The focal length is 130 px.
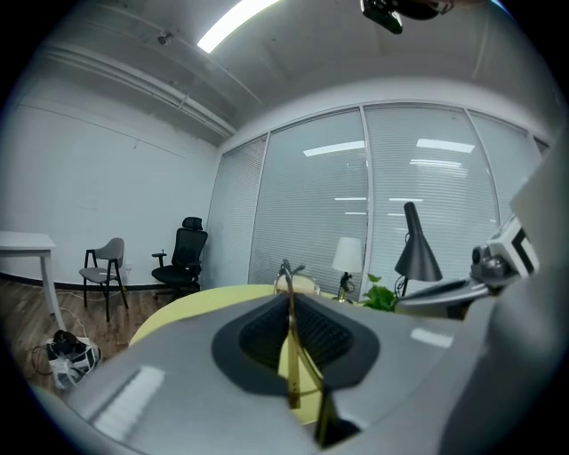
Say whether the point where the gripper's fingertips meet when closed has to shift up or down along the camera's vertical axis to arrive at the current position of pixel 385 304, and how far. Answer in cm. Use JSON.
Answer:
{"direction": "down", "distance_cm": 23.7}

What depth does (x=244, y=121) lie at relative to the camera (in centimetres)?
197.5

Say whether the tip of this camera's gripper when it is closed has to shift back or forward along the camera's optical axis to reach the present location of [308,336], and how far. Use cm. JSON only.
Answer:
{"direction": "back", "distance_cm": 3.4}

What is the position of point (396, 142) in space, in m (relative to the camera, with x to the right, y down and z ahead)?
(0.879, -0.668, 0.787)

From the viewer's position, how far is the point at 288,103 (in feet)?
4.87

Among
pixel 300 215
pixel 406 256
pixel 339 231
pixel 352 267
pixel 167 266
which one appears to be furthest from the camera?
pixel 167 266

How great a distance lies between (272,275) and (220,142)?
2.71 metres

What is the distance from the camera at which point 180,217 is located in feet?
5.81

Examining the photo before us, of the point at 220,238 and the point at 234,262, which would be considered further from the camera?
the point at 220,238

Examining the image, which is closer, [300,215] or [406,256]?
[406,256]

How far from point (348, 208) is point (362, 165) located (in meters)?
0.37

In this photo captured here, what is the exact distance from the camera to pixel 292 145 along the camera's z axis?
4.366 feet

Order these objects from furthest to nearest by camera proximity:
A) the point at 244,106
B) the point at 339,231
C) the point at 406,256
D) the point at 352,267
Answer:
the point at 244,106 > the point at 339,231 > the point at 352,267 > the point at 406,256

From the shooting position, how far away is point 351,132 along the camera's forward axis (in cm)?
100.0

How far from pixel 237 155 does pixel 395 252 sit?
2286 mm

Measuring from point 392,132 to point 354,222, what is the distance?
85.5 cm

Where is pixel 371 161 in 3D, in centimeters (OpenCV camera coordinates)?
(65.8, -50.7, 88.9)

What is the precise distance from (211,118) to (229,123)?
2.068 ft

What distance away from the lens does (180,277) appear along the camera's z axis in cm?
131.6

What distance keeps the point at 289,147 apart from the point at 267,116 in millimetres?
883

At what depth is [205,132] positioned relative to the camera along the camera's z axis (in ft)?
6.65

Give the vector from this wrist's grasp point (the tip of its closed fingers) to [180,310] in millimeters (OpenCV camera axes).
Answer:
(-420, 277, 278)

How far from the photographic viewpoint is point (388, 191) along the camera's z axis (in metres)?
0.81

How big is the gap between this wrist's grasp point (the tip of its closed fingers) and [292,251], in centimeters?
104.3

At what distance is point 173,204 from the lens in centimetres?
169.1

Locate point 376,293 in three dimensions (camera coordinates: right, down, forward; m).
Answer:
(0.364, 0.276, 0.451)

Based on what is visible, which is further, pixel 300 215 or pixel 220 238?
pixel 220 238
